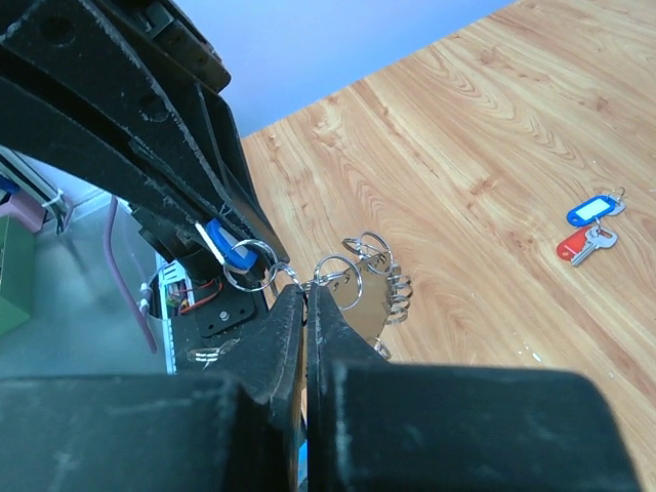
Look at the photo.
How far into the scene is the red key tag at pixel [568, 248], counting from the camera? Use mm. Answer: Its depth is about 425mm.
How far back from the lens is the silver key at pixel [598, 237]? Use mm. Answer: The silver key at pixel [598, 237] sits about 422mm away.
